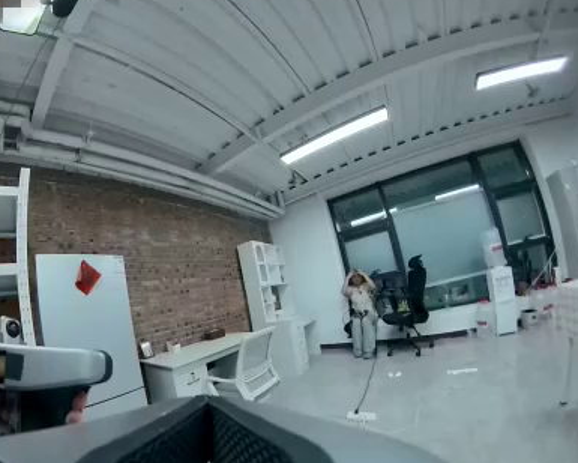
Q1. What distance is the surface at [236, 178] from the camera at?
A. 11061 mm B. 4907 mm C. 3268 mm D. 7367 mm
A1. C

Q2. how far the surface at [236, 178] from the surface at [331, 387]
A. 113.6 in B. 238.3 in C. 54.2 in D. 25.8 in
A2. A

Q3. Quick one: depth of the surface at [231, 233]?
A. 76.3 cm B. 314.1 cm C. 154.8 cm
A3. B

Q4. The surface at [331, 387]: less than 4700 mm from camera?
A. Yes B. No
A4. A

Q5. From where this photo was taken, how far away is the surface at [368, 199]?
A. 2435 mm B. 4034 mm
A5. B

